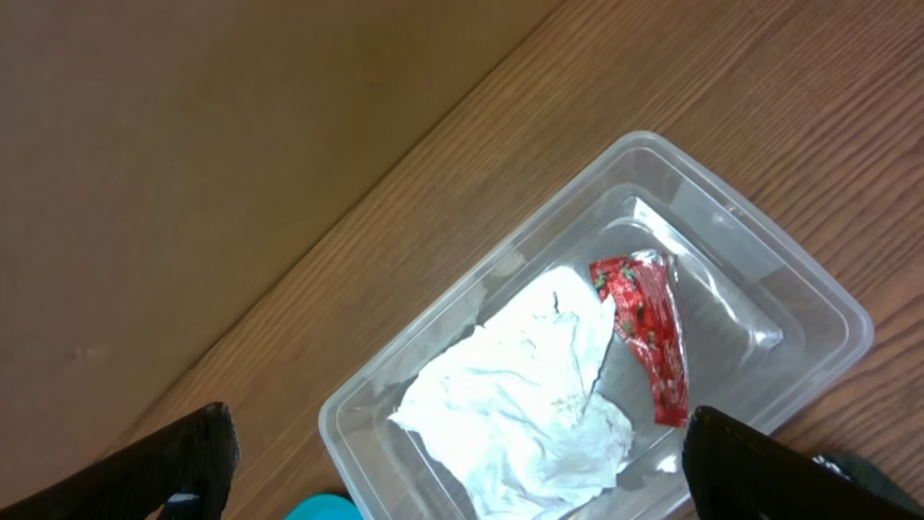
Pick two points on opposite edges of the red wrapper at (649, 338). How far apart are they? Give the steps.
True size ~ 13.0 cm
Opposite edges: (630, 256), (670, 425)
Size in the image = sqrt((670 - 630)**2 + (425 - 256)**2) = 174 px
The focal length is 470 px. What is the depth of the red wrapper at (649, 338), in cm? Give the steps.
Depth = focal length * true size / size in the image = 470 * 13.0 / 174 = 35.1 cm
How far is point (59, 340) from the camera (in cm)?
37.7
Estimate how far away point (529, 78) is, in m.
0.47
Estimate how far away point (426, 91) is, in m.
0.44
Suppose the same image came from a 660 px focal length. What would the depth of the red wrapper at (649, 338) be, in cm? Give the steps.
Depth = focal length * true size / size in the image = 660 * 13.0 / 174 = 49.3 cm
